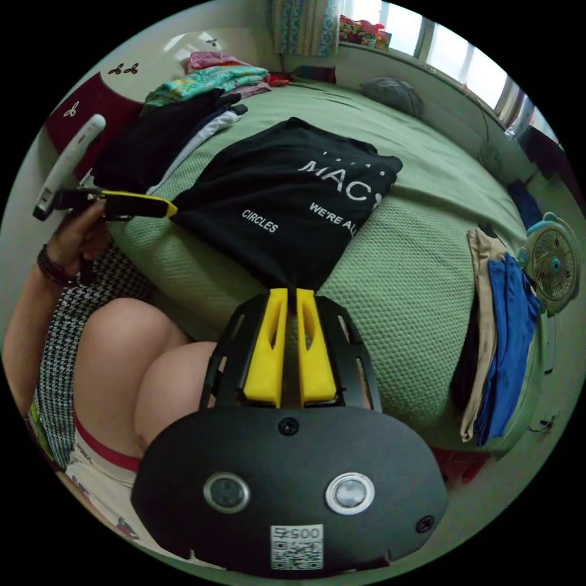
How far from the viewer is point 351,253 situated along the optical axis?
20.9cm

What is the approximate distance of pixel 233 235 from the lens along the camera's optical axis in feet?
0.645

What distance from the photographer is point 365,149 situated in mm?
256

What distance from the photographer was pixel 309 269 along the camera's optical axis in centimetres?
19.2

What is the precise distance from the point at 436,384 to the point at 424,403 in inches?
1.19

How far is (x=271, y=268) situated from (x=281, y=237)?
0.041m

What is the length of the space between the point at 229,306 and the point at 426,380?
264mm

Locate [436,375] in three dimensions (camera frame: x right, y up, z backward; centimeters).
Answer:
(18.4, -10.3, -16.2)

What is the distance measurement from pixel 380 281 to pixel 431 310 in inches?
3.36

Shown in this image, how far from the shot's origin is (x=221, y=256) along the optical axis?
20.3 cm

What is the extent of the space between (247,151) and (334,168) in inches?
5.74

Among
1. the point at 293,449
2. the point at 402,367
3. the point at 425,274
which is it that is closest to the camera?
the point at 293,449

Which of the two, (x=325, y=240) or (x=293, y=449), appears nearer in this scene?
(x=293, y=449)

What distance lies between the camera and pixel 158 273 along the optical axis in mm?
213

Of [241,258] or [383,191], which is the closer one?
[241,258]

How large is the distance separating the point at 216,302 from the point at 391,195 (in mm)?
325

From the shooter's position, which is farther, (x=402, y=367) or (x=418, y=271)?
(x=418, y=271)

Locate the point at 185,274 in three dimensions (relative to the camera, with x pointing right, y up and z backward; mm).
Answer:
(-151, 30, -205)

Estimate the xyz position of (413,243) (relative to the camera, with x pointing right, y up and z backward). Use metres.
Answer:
(0.180, 0.080, -0.217)

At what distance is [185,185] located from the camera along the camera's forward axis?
244 millimetres

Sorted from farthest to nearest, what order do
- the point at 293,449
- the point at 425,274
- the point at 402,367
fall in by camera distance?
the point at 425,274, the point at 402,367, the point at 293,449

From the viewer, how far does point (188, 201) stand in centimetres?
20.9

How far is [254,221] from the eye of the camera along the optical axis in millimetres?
202
